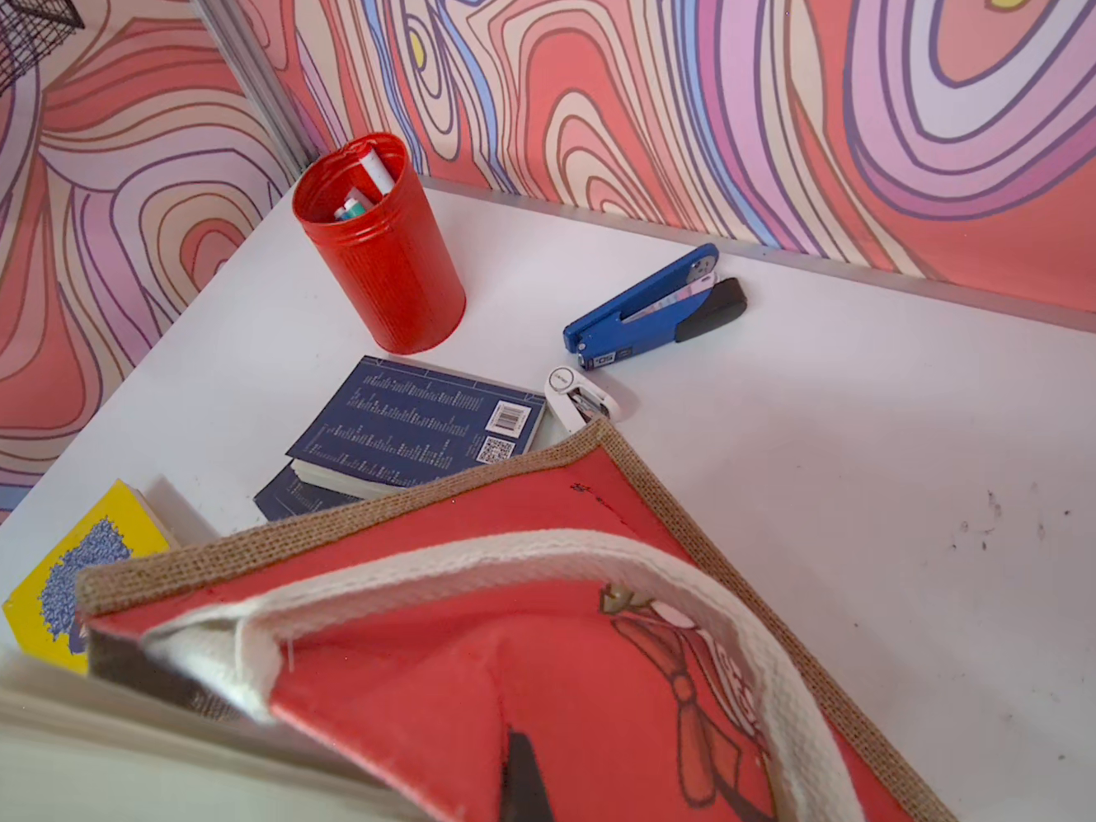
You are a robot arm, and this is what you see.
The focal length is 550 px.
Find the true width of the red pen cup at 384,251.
Around 99 millimeters, I'd say.
